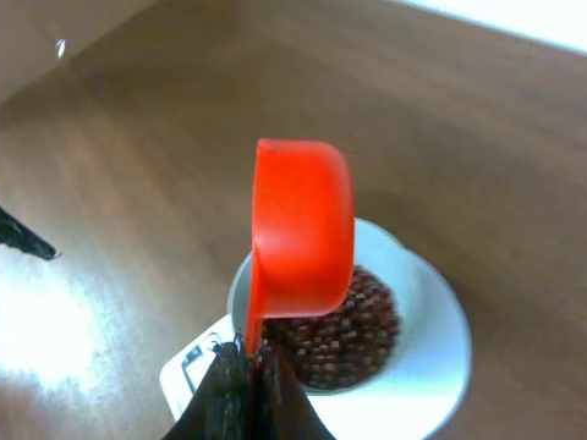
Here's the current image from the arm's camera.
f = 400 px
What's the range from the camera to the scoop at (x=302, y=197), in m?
About 0.105m from the camera.
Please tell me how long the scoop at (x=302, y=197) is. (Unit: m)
I'd put the scoop at (x=302, y=197) at 0.051m.
